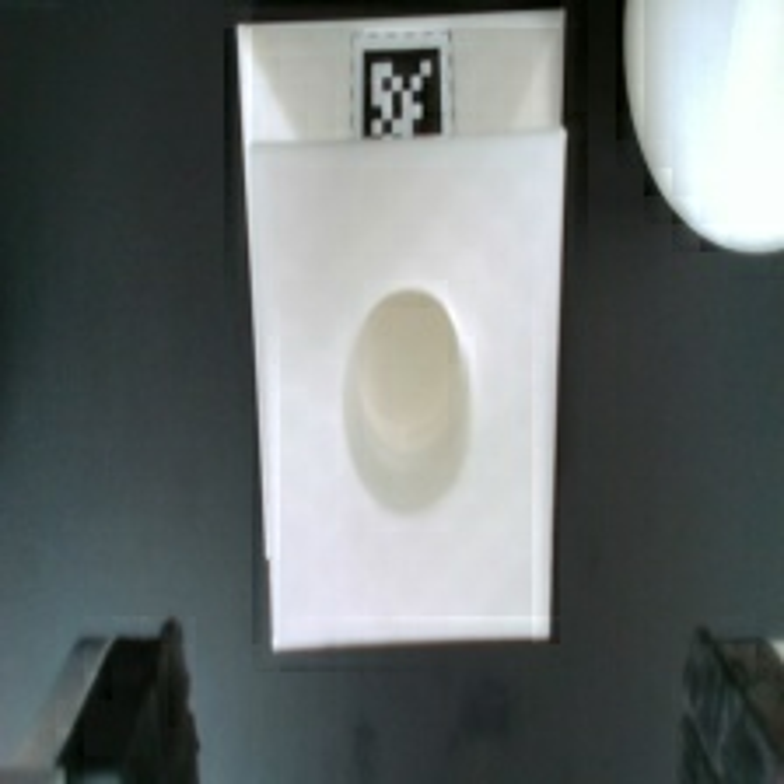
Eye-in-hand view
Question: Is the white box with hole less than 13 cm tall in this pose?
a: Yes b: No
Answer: a: Yes

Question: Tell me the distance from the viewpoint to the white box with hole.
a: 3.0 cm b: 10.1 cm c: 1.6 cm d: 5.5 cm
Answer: b: 10.1 cm

